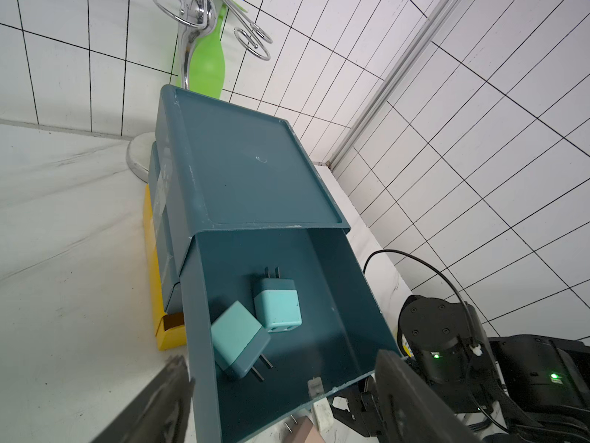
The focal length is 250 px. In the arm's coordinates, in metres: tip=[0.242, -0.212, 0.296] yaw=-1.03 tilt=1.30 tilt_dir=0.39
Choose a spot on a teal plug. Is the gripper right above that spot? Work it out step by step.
Teal plug: pixel (277, 306)
Going straight down, the gripper lands at: (208, 407)
Error right in the image: about 0.057 m
Error up in the image: about 0.083 m
Image right, in the arm's axes = (cos(yaw), sin(yaw)) = (cos(-1.03), sin(-1.03)) = (0.515, -0.857)
Image up, in the arm's axes = (-sin(yaw), cos(yaw)) = (0.857, 0.515)
Move = error right * image right + error up * image up = 0.057 * (0.515, -0.857) + 0.083 * (0.857, 0.515) = (0.100, -0.006) m
Goal = tip + move = (0.242, -0.212) + (0.100, -0.006) = (0.342, -0.218) m
Length of the move = sqrt(0.100^2 + (-0.006)^2) = 0.100 m
Lined up (within 0.02 m)? 0.100 >= 0.02, so no
